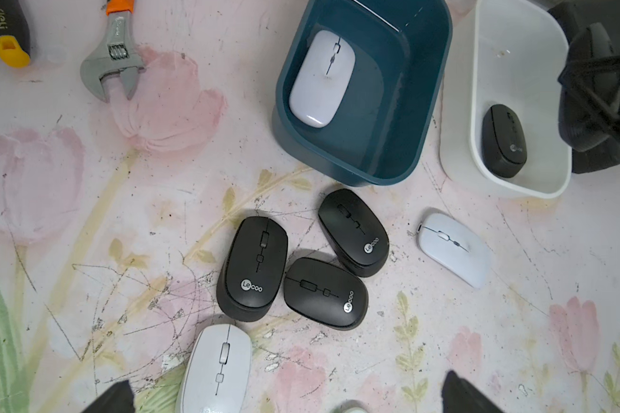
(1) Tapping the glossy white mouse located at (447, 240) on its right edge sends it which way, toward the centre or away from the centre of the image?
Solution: Toward the centre.
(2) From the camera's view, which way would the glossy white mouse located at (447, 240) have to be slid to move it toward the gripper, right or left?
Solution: Left.
